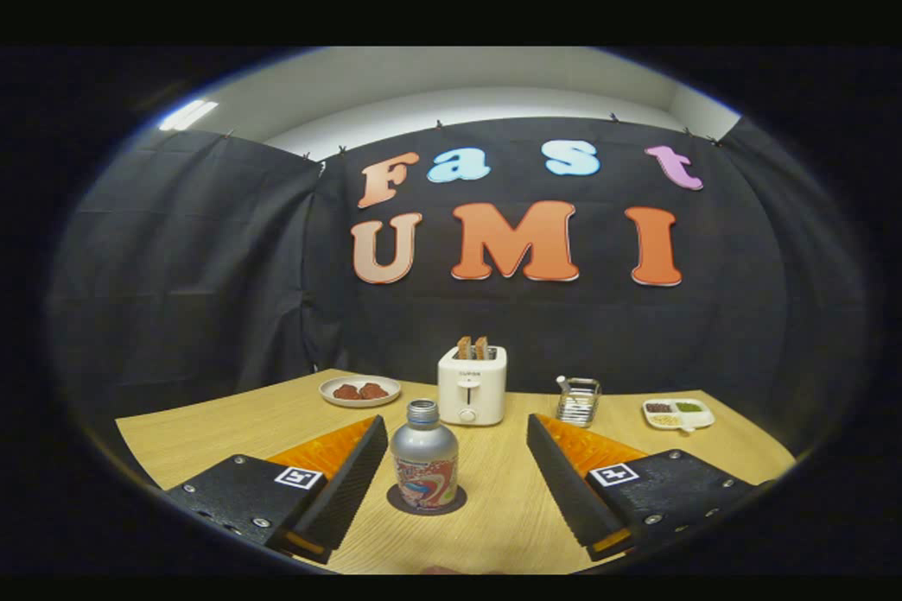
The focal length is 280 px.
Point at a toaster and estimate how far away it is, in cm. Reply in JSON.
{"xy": [469, 376], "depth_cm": 51.4}
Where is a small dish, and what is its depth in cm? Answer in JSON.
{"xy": [346, 381], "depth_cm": 78.6}
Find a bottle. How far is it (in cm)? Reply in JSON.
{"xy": [423, 441], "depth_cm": 24.8}
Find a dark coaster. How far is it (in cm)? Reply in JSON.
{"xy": [396, 502], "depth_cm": 27.1}
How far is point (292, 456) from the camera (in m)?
0.093
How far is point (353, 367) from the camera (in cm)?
109.7
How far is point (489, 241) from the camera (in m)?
0.857
